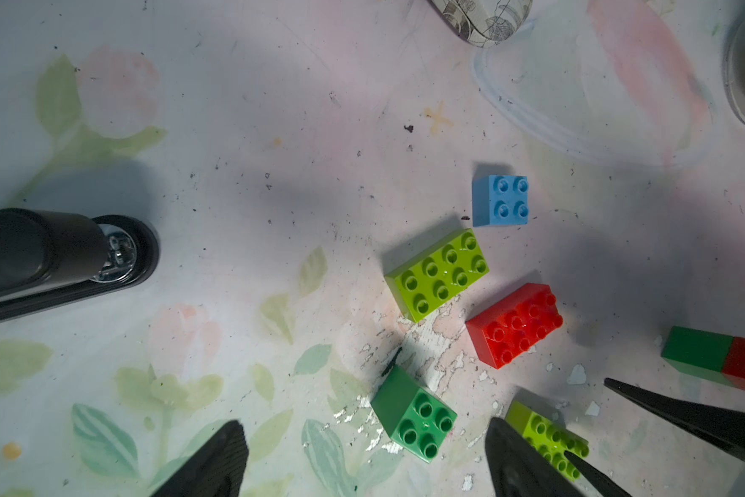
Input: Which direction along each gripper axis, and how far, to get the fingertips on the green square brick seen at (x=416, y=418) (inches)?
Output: right 1.2 inches, down 2.4 inches, forward 1.8 inches
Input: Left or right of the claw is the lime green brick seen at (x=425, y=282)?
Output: right
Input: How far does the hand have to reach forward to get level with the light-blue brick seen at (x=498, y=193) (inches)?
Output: 5.1 inches
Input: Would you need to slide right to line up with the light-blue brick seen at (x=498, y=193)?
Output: yes
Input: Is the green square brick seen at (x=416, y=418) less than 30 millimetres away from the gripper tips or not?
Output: no
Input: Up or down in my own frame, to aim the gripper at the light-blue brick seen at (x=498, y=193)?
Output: up
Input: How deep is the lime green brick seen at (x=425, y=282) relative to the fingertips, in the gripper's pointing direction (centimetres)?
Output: 9.6 centimetres
